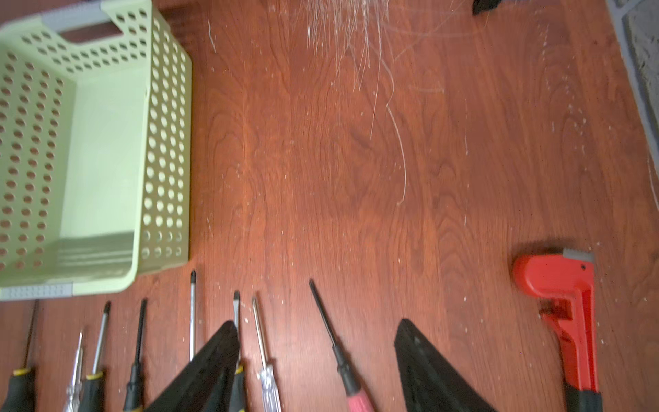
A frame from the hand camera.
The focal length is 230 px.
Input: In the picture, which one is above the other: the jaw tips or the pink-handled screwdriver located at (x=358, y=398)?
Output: In the picture, the jaw tips are above the pink-handled screwdriver located at (x=358, y=398).
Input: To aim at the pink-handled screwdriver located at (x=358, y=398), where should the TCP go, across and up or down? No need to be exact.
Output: Go 35 millimetres to the right and 172 millimetres down.
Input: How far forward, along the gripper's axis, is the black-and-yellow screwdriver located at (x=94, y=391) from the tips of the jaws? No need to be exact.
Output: Approximately 83 millimetres.
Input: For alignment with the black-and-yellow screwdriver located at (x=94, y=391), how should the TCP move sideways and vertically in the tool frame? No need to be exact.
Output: Move the gripper 262 millimetres to the left and 210 millimetres down.
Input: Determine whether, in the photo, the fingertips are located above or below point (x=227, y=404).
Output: The fingertips appear above point (x=227, y=404) in the photo.
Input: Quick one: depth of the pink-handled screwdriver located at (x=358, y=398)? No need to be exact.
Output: 226 millimetres, roughly.
